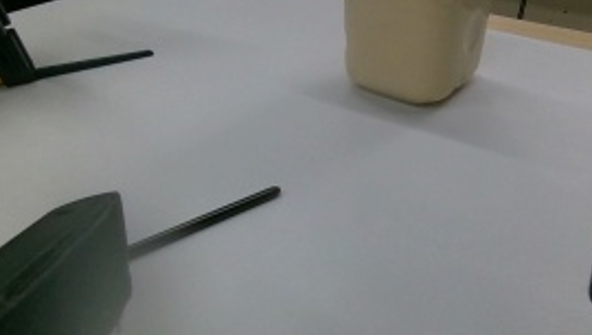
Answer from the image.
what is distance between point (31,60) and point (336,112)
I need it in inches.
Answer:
Approx. 11.5 in
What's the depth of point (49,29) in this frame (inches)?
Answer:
Approx. 19.9 in
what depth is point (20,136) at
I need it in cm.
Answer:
Approx. 32.9 cm
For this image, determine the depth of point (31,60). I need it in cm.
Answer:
Approx. 43.7 cm
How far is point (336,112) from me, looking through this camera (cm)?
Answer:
Approx. 33.1 cm
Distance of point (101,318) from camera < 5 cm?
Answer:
No
